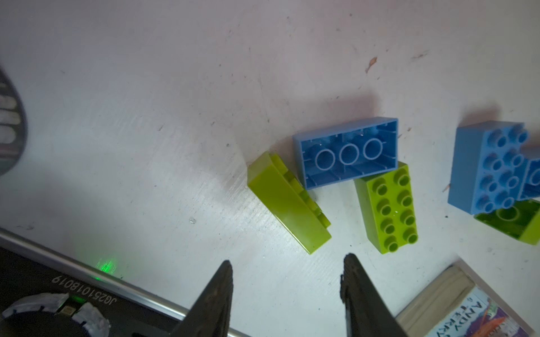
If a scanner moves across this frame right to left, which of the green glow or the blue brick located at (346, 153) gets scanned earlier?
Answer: The blue brick
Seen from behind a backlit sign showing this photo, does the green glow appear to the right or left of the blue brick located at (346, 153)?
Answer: Right
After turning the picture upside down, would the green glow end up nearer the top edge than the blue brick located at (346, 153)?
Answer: Yes
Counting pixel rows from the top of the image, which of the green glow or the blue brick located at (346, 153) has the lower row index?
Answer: The blue brick
